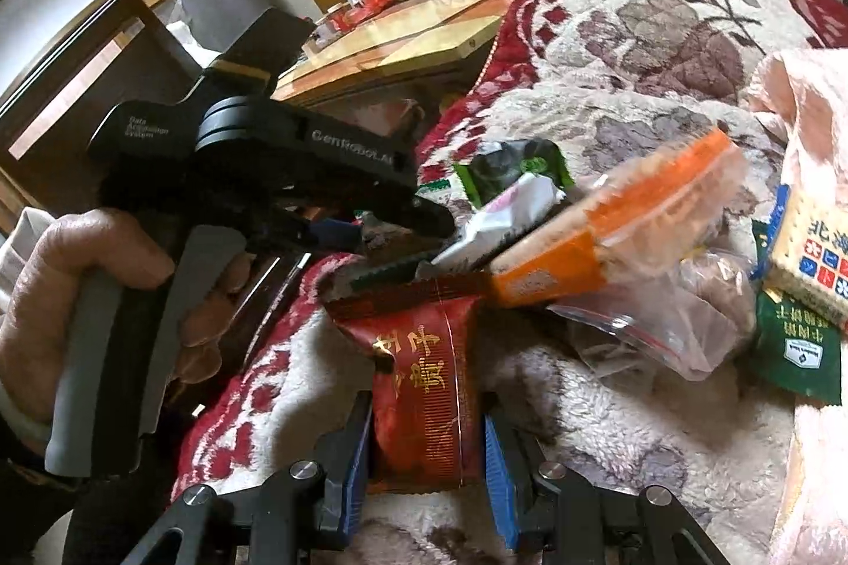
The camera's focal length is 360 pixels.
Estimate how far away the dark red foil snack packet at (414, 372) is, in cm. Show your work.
Real span ≈ 6.3 cm
Opposite edges: (401, 286), (432, 490)
Span in pixels = √((432 - 401)² + (490 - 286)²) = 206 px
Distance from the camera = focal length × real span / span in pixels = 360 × 6.3 / 206 = 11.0 cm
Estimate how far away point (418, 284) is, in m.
0.115
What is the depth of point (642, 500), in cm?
6.3
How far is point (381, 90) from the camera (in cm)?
55.5
